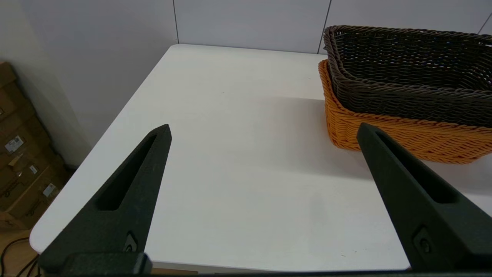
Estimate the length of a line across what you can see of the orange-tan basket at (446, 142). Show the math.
Physical size ≈ 24.8 cm
Edges: (325, 100), (472, 161)
Size in the image = sqrt((472 - 325)^2 + (161 - 100)^2) = 159 px
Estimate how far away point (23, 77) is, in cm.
85.9
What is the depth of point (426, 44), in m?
0.430
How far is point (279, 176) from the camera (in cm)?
35.7
